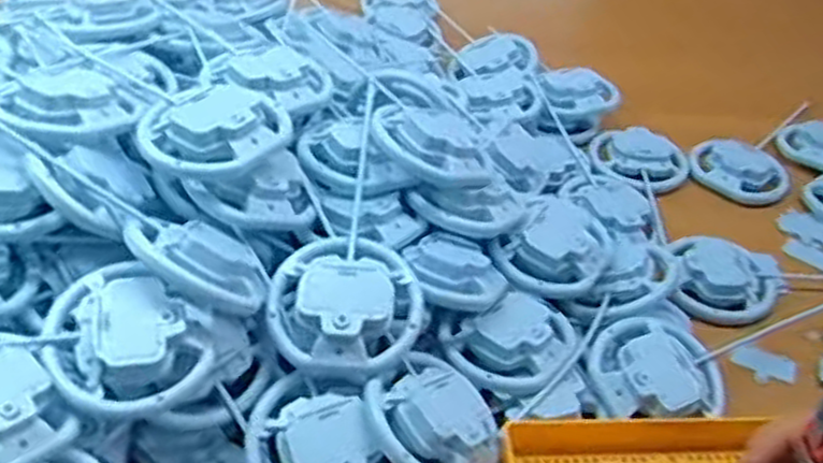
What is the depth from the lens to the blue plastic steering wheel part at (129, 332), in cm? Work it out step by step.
Opposite edges: (40, 352), (216, 353)
True size across the line of sight ≈ 10.9 cm
Size in the image = sqrt((216 - 40)^2 + (353 - 352)^2) = 176 px
Focal length ≈ 850 px
Depth = focal length * true size / size in the image = 850 * 10.9 / 176 = 52.6 cm
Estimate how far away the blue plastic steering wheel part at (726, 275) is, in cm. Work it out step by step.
Opposite edges: (677, 286), (784, 286)
True size across the line of sight ≈ 9.8 cm
Size in the image = 784 - 677 = 107 px
Depth = focal length * true size / size in the image = 850 * 9.8 / 107 = 77.9 cm
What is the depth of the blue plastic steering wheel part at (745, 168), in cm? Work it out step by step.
Opposite edges: (692, 147), (787, 194)
True size across the line of sight ≈ 11.5 cm
Size in the image = sqrt((787 - 692)^2 + (194 - 147)^2) = 106 px
Depth = focal length * true size / size in the image = 850 * 11.5 / 106 = 92.2 cm
